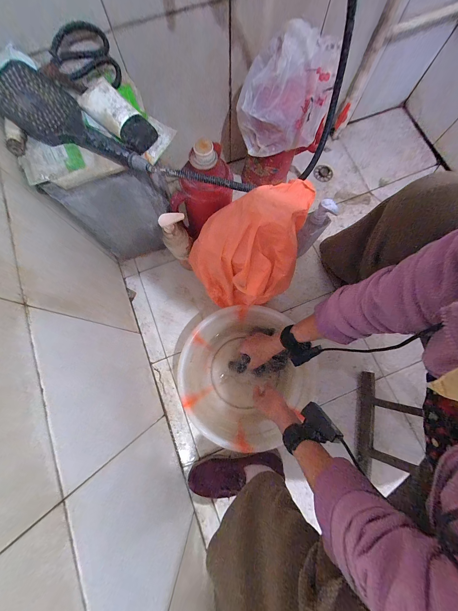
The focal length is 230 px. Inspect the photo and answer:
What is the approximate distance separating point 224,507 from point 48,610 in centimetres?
46.0

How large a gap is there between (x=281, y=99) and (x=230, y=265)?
15.36 inches

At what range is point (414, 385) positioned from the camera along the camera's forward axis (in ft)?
2.08

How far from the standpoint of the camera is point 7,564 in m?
0.19

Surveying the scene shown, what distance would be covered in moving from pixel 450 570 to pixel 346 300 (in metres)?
0.30

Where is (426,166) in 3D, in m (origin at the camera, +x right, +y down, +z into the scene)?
(0.689, -0.485, 0.793)

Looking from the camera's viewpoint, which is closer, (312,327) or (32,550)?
(32,550)

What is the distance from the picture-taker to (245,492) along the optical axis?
454 millimetres

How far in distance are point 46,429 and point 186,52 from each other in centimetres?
78.8

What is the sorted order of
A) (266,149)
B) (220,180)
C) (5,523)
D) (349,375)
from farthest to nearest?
(349,375) → (266,149) → (220,180) → (5,523)

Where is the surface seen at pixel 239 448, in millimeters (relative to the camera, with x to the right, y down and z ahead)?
(24, 332, 527)

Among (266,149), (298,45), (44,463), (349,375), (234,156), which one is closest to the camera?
(44,463)

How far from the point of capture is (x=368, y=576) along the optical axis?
8.50 inches

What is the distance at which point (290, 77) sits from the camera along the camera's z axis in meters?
0.48

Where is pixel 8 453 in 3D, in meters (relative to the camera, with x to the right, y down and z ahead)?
(-0.215, 0.145, 0.222)

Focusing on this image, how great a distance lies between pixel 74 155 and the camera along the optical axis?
419mm

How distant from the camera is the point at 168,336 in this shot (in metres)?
0.69

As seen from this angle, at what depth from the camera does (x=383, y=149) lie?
82.3 cm

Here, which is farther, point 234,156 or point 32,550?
point 234,156

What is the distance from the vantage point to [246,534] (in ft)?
1.21

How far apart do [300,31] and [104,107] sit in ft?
1.34

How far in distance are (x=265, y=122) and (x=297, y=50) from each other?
0.409 feet

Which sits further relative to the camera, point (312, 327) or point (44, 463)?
point (312, 327)
